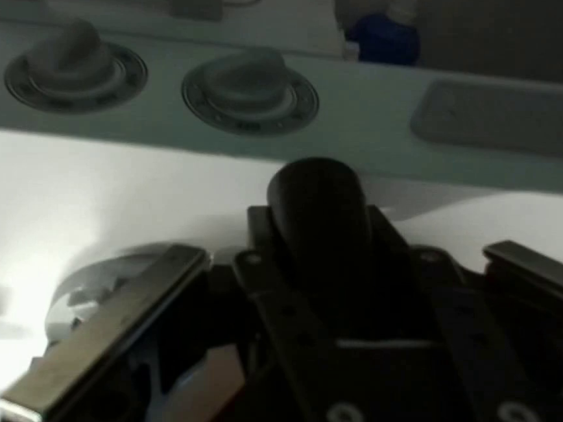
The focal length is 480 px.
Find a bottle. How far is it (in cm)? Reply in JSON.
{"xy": [386, 35], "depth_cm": 37.3}
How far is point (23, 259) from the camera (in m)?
0.226
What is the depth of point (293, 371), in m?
0.078
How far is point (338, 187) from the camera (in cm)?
15.3
